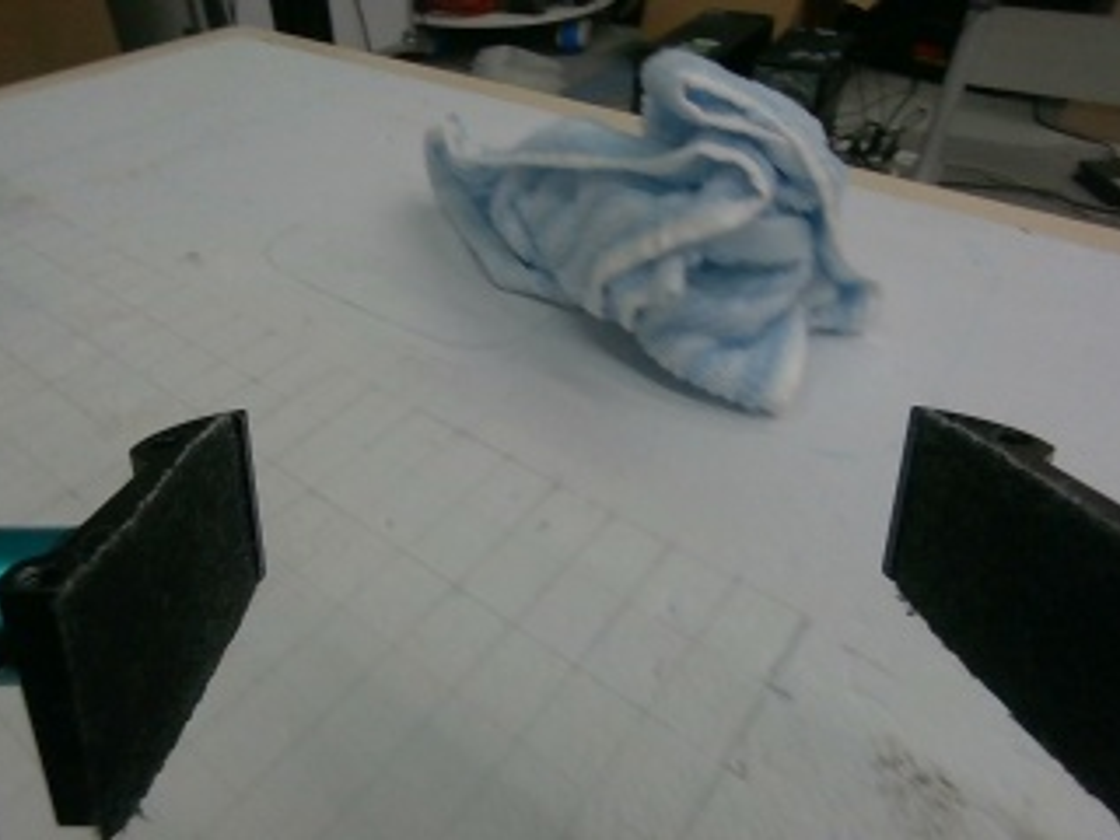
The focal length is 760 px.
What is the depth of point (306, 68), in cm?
56.5
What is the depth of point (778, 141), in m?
0.231
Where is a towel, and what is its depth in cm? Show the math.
Position in the image: (663, 218)
Endpoints: (598, 318), (729, 70)
Size in the image = √((729 − 598)² + (318 − 70)²) = 280 px
True size ≈ 8.8 cm
Distance = focal length × true size / size in the image = 760 × 8.8 / 280 = 23.9 cm
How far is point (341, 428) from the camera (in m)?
0.254
